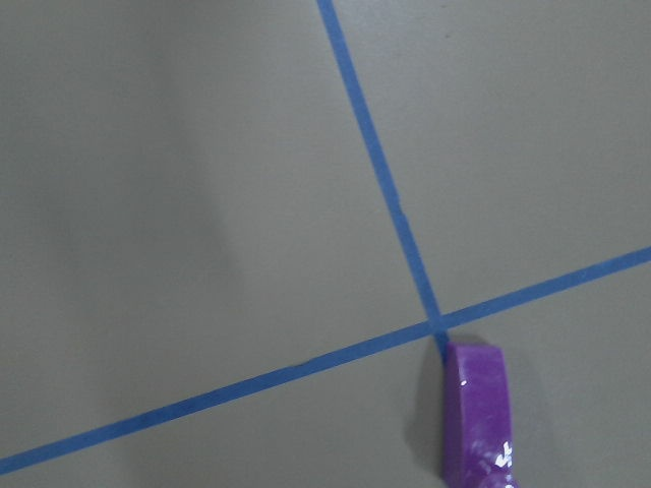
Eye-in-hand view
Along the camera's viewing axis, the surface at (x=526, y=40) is 13.1 inches out.
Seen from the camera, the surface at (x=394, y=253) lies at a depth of 12.7 inches.
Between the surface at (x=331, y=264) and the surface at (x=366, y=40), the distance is 6.2 inches.
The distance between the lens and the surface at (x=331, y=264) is 12.6 inches.
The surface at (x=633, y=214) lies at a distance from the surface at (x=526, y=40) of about 5.7 inches.
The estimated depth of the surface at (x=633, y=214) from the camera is 13.1 inches.
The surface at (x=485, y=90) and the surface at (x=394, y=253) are 5.2 inches apart.
